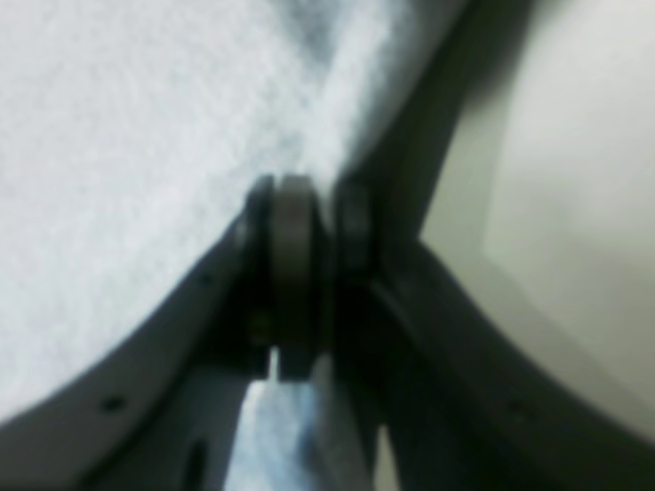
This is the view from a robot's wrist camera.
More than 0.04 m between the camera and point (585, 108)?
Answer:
yes
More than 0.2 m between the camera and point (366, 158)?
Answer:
no
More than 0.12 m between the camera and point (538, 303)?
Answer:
no
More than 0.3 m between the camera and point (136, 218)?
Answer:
no
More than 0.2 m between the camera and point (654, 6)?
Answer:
no
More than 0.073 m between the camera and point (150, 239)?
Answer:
yes
